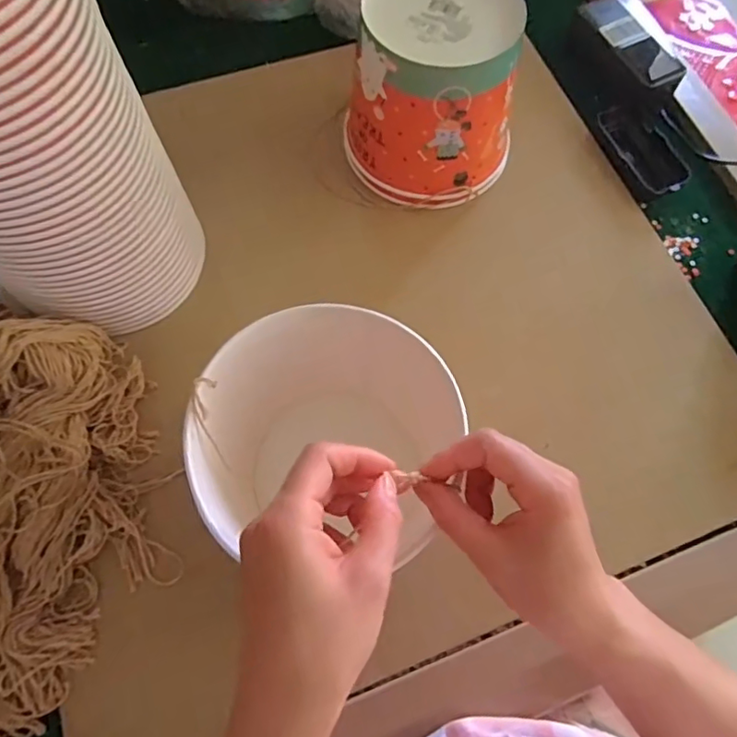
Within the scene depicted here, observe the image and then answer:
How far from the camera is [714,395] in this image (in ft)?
1.49

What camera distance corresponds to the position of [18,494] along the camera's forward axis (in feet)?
1.30

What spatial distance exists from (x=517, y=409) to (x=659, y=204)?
0.27 m

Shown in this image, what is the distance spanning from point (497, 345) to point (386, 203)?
179mm

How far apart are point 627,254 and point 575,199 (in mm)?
73

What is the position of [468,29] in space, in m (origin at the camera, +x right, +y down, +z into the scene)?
(0.079, -0.268, 0.428)

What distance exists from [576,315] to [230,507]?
0.33 meters

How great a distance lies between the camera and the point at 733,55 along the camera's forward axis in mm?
835

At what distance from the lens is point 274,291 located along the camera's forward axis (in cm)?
50.9

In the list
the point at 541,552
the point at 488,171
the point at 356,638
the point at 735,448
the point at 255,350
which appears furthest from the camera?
the point at 488,171

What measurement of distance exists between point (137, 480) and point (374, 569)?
0.894 ft

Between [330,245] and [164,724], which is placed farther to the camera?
[330,245]

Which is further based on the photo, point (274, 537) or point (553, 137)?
point (553, 137)

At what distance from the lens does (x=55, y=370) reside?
0.41 meters

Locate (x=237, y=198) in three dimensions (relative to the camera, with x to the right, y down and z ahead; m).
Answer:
(-0.126, -0.165, 0.538)

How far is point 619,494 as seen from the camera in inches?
17.13

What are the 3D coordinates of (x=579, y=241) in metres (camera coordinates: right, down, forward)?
(0.196, -0.118, 0.502)

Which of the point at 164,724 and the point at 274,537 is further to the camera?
the point at 164,724

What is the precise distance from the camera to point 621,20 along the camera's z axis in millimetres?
580

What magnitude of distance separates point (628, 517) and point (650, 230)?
280mm

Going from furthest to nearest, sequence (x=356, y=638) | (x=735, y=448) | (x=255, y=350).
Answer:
(x=735, y=448)
(x=255, y=350)
(x=356, y=638)

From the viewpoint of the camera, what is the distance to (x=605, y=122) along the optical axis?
560mm

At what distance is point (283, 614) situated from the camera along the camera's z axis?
0.731 ft
